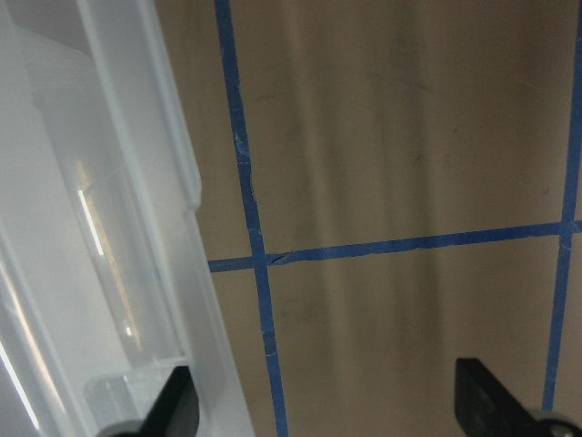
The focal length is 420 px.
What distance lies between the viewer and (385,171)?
30.6 centimetres

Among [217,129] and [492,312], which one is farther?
[492,312]

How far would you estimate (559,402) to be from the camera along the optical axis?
374 millimetres

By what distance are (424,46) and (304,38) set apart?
0.080 meters

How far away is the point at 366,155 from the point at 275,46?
0.096 metres

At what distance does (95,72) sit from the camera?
27.8cm

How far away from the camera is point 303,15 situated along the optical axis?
27.3cm

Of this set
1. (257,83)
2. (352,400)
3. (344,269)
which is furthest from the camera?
(352,400)

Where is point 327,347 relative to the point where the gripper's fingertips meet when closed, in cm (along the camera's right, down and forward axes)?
(1.7, 4.9, 19.0)

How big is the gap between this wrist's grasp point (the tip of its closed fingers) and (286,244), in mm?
166

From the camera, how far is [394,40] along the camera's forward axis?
279 mm

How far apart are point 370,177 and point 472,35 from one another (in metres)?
0.114

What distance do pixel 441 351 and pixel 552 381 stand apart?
0.350 ft

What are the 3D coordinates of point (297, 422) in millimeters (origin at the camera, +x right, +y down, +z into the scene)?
(4, 180, 373)

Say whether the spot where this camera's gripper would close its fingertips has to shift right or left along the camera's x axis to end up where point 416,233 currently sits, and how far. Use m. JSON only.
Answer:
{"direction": "right", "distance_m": 0.082}

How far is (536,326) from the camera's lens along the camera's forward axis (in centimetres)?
34.9

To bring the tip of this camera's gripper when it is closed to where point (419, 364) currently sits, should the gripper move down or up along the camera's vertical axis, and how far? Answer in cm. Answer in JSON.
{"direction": "down", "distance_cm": 6.6}

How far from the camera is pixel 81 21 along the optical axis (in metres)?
0.268

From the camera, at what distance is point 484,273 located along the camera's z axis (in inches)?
13.09

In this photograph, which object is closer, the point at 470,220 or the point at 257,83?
the point at 257,83

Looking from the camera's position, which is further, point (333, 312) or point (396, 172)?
point (333, 312)

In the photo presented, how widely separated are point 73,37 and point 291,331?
26.2 cm

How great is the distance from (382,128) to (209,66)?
0.125 m

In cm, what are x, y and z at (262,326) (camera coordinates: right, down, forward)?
(-2.5, 8.7, 34.2)

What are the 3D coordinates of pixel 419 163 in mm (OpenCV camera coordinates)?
(91, -40, 304)

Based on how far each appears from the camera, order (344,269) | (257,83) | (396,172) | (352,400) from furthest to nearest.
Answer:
(352,400)
(344,269)
(396,172)
(257,83)

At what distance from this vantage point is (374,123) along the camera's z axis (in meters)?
0.295
